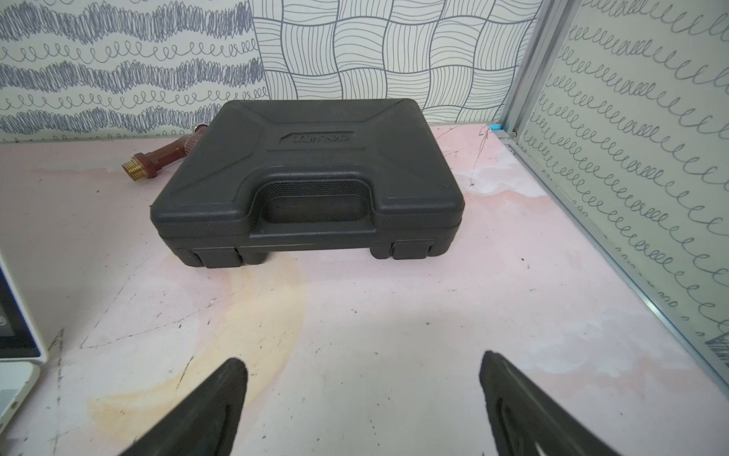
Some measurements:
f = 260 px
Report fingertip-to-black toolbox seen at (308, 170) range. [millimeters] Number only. 153
